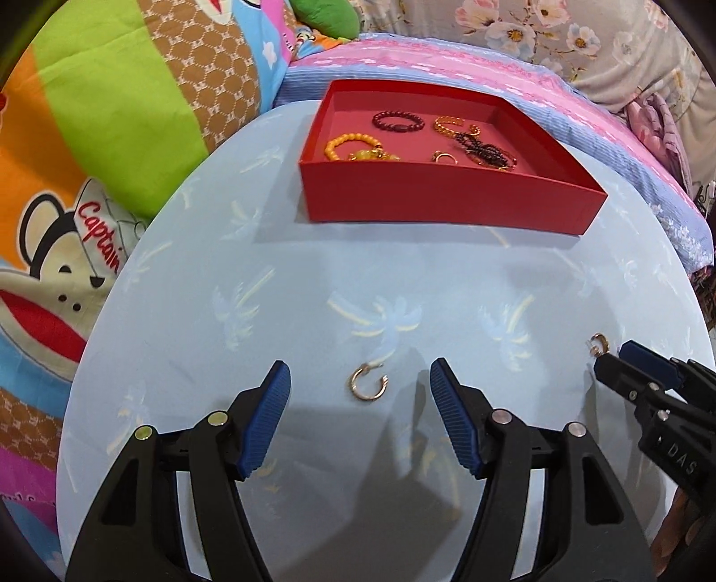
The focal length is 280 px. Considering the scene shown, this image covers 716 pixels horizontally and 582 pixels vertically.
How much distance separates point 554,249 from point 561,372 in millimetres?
102

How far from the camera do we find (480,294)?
15.5 centimetres

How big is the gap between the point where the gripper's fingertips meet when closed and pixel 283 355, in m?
0.039

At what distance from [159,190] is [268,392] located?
0.251 metres

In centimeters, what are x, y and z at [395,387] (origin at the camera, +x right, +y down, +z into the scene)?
(1.8, 4.7, 12.7)

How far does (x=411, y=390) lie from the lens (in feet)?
0.414

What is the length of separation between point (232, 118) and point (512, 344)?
38.3cm

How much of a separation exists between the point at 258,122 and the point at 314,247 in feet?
0.863

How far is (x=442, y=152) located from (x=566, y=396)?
0.241 m

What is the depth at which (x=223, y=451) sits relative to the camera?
61 millimetres

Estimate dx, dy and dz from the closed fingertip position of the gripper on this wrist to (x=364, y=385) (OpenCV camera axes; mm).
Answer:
(3, 11, -3)

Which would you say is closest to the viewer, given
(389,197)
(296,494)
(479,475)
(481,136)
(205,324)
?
(479,475)

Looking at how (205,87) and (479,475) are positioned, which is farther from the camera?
(205,87)

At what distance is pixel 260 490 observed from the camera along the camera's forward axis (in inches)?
3.83

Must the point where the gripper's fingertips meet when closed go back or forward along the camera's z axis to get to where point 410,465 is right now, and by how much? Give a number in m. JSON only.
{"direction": "back", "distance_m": 0.025}

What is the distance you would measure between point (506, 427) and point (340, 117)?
35.8cm

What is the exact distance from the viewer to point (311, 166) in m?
0.147

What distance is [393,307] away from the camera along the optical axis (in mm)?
151

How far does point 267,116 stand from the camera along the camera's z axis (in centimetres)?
31.8

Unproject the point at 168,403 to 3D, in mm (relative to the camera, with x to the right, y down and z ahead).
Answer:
(-105, 62, 116)

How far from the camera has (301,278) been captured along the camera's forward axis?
0.162 m

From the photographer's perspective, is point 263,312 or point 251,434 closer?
point 251,434

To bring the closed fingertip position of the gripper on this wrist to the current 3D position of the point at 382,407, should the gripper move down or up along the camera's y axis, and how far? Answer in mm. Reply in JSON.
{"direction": "down", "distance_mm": 20}

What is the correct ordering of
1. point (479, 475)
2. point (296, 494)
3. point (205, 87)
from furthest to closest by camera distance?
point (205, 87), point (296, 494), point (479, 475)

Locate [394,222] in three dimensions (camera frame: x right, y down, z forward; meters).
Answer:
(0.025, -0.048, 0.188)

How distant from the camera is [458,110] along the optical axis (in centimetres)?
30.5

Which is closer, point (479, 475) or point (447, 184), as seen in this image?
point (479, 475)
